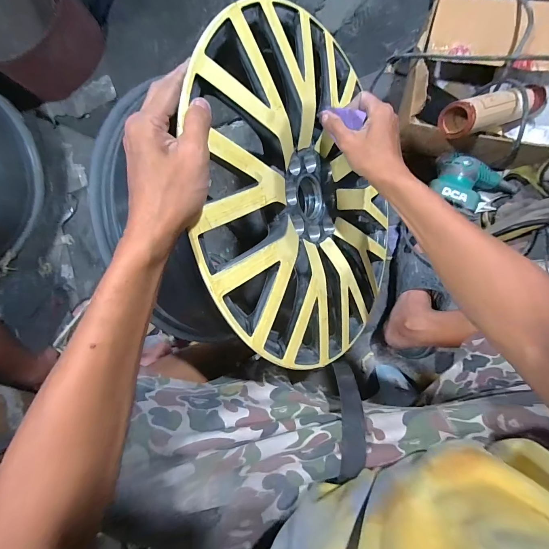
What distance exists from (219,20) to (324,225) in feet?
0.942

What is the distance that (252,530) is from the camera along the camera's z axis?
0.328 m

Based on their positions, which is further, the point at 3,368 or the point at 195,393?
the point at 3,368

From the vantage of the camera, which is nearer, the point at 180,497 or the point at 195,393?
the point at 180,497

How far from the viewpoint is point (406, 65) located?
691mm

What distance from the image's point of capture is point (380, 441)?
33.4cm

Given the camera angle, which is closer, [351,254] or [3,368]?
[351,254]

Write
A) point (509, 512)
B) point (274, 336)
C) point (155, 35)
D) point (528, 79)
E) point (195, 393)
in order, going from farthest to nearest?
1. point (155, 35)
2. point (528, 79)
3. point (274, 336)
4. point (195, 393)
5. point (509, 512)

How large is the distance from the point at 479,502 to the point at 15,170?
1033mm

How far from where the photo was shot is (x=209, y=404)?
33.9cm

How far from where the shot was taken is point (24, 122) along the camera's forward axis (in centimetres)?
77.7

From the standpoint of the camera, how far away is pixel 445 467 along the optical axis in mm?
258

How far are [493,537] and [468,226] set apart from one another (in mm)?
266

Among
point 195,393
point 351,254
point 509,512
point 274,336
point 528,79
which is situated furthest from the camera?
point 528,79

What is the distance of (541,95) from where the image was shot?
1.904 feet

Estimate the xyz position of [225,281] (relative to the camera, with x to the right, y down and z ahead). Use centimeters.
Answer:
(-4.6, 0.5, 28.2)

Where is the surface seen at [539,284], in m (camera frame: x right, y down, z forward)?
(0.255, 0.008, 0.308)

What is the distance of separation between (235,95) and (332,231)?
254mm

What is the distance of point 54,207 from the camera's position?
2.658ft

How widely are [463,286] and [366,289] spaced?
19.4 cm

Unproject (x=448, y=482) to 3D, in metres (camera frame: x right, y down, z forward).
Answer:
(0.130, 0.155, 0.243)

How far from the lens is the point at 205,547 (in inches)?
12.26

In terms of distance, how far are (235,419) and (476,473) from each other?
211 millimetres
